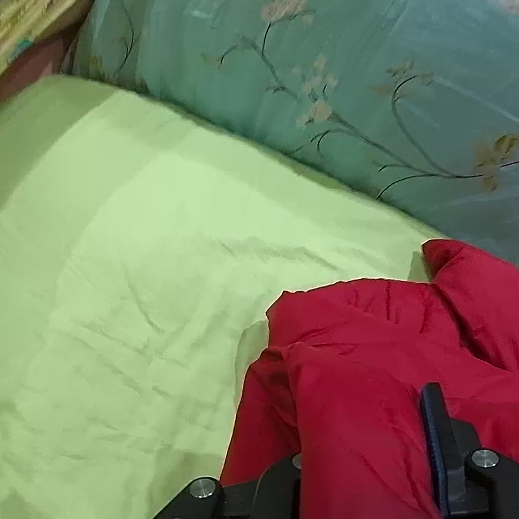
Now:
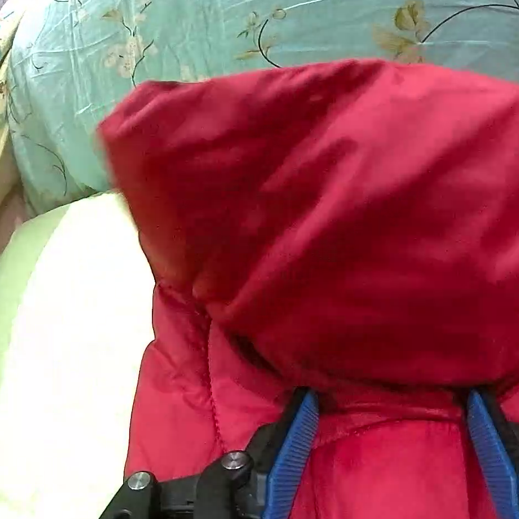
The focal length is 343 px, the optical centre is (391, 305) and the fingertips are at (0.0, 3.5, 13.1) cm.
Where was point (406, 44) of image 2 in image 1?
[490, 161]
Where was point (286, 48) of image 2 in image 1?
[411, 107]
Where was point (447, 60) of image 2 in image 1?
[508, 186]
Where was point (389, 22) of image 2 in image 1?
[492, 140]
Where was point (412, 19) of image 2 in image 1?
[507, 147]
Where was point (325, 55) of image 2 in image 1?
[433, 130]
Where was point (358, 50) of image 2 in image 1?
[457, 144]
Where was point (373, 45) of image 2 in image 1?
[470, 148]
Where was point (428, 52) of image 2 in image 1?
[501, 175]
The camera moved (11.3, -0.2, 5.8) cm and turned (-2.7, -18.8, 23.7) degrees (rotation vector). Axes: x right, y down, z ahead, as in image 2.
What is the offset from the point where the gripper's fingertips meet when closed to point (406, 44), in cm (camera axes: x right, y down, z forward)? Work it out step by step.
Same point in image 1: (490, 161)
Lens distortion: noticeable, but triangulation still works here
Corrected for the turn = (490, 161) rotated by (2.7, 18.8, -23.7) degrees = (544, 63)
Shift in x = 544 − 406 = 138 px
Pixels from centre = 544 − 391 = 153 px
Depth = (focal length × move right − pixels from centre × move ahead) ÷ shift = (343 × 11.3 − 153 × 5.8) ÷ 138 = (3875.9 − 887.4) ÷ 138 = 2988.5 ÷ 138 = 21.7 cm
Right of the camera ≈ 1.2 cm
Down from the camera ≈ -21.1 cm
Offset = (right, down, depth) − fingertips = (1.2, -21.1, 21.7) − (0.0, 3.5, 13.1) = (1.2, -24.6, 8.6) cm
Would closing now pinch that exact spot? no
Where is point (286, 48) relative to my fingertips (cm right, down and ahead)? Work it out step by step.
Same point in image 1: (411, 107)
Lens distortion: too large to triangulate
Depth ≈ 20.8 cm
Right of the camera ≈ -8.5 cm
Down from the camera ≈ -20.7 cm
Offset = (right, down, depth) − fingertips = (-8.5, -20.7, 20.8) − (0.0, 3.5, 13.1) = (-8.5, -24.2, 7.7) cm
Would closing now pinch that exact spot? no
